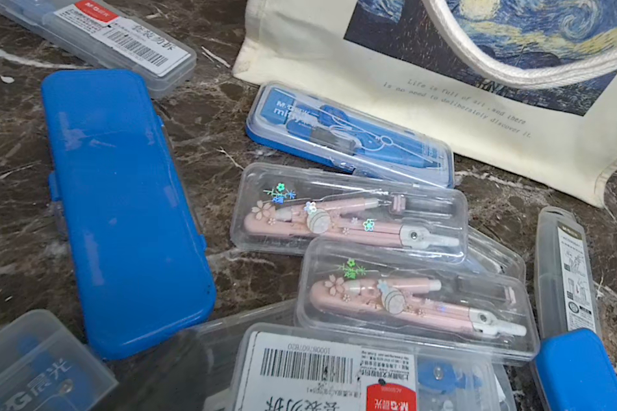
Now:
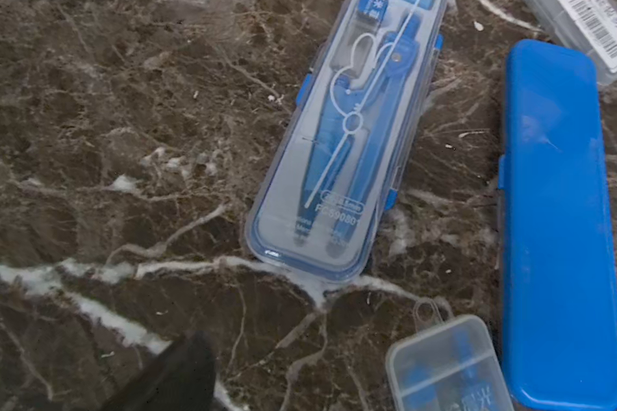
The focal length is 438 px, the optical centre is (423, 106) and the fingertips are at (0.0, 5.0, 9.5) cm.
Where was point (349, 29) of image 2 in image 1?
out of view
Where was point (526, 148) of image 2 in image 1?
[74, 154]
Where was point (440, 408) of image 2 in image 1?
out of view
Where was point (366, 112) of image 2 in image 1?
out of view
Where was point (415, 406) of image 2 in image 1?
out of view
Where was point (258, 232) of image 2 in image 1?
out of view
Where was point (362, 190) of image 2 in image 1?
out of view
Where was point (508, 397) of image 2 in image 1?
[91, 357]
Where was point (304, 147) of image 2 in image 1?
out of view
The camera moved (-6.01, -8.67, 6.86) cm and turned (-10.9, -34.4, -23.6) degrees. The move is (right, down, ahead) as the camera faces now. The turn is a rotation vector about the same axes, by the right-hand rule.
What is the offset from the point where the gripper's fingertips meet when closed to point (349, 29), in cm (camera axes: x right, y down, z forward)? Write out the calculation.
Match in image 1: out of view, so can't triangulate
Depth: about 21.6 cm
Right of the camera: about -3.7 cm
Down from the camera: about -3.5 cm
From the fingertips = (right, down, depth) - fingertips = (-3.7, -3.5, 21.6) - (0.0, 5.0, 9.5) = (-3.7, -8.5, 12.1) cm
Between the fingers? no
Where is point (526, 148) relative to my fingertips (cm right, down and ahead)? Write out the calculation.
Match in image 1: (74, 154)
Lens distortion: small
With the camera's turn undone = (74, 154) rotated by (10.9, 34.4, 23.6) degrees = (406, 2)
Disparity in y = 2 - 148 = -146 px
Pixels from centre = 2 - 106 = -104 px
Depth = (focal length * move down - pixels from centre * move ahead) / disparity = (438 * (-8.67) - (-104) * 6.86) / (-146) = (-3797.46 - (-713.44)) / (-146) = -3084.02 / (-146) = 21.1 cm
Right of the camera = (x - centre x) * depth / focal length = (526 - 423) * 21.1 / 438 = 5.0 cm
Down from the camera = (y - centre y) * depth / focal length = (148 - 106) * 21.1 / 438 = 2.0 cm
From the fingertips = (right, down, depth) - fingertips = (5.0, 2.0, 21.1) - (0.0, 5.0, 9.5) = (5.0, -3.0, 11.6) cm
Between the fingers? no
